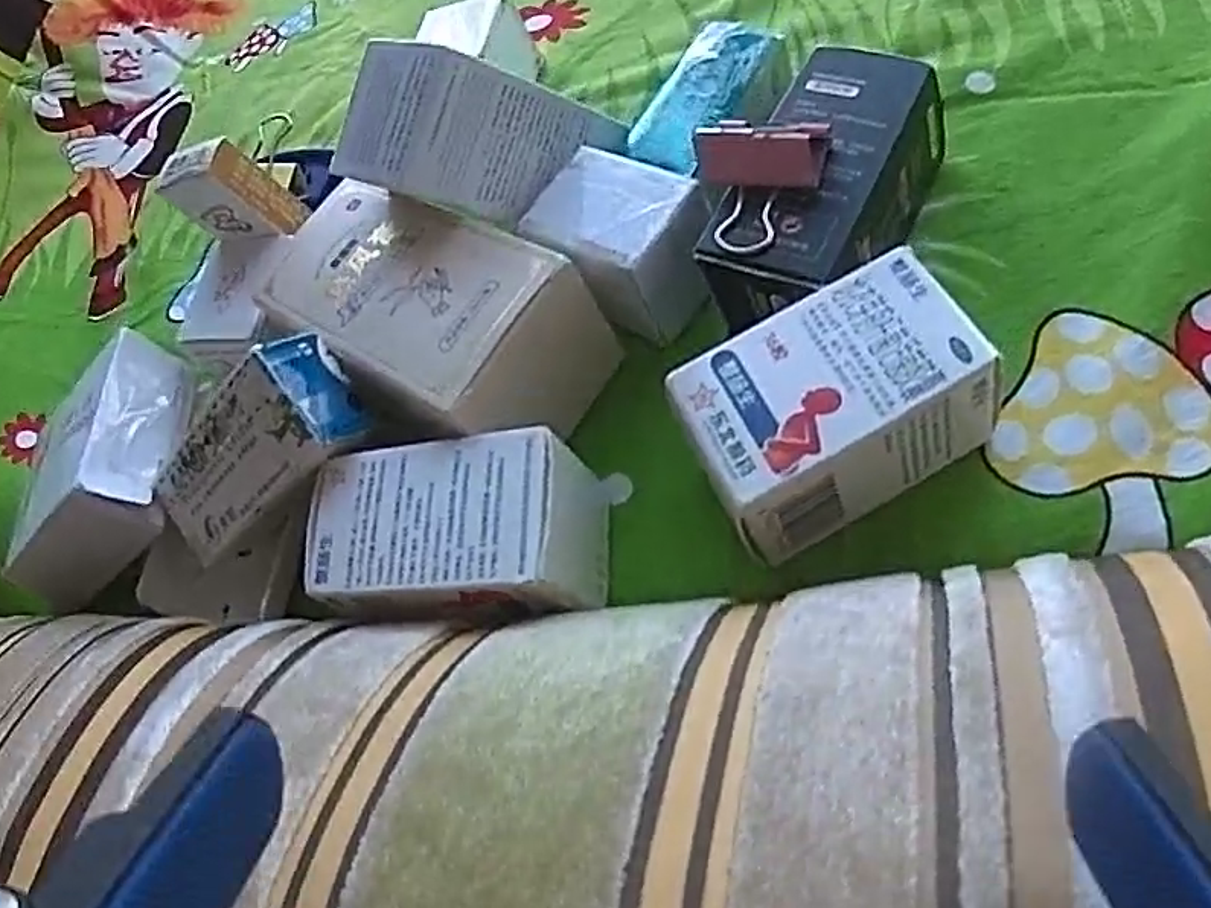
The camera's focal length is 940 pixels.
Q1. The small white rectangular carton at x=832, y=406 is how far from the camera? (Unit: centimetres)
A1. The depth is 20.4 cm.

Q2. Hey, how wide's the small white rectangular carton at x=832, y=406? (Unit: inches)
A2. Around 2.7 in across.

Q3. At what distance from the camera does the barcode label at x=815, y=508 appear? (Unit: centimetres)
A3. Roughly 21.4 cm.

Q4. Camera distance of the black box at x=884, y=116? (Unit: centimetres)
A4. It's about 23.8 cm away.

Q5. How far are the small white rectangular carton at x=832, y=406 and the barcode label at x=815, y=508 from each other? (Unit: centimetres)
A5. It comes to 2.6 cm.

